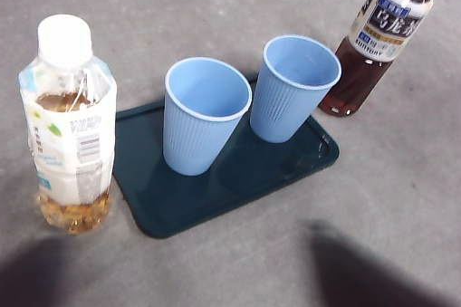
**With respect to the gripper, is the white cap @ column 65, row 46 located on the left or on the right?**
left

**What's the left-right and up-down distance between where the gripper is pointing and the dark tea bottle @ column 399, row 1? In centimetres, please.**
right by 21; up by 5

**How far back from the lens is the black tray @ column 169, row 202? In centimetres, please.**
42

**Is moving up or moving down in the wrist cam view what aims the gripper at the white cap @ column 65, row 46?**
up

**How far is the black tray @ column 169, row 202 displaced sideways from the gripper fingers? In centimetres, please.**
left by 2

**In the approach direction, what's the distance between the fingertips and the white cap @ column 65, row 46? In centimetres, please.**
15

**How far must I push the gripper forward so the fingertips line up with the dark tea bottle @ column 399, row 1? In centimetres, please.**
33

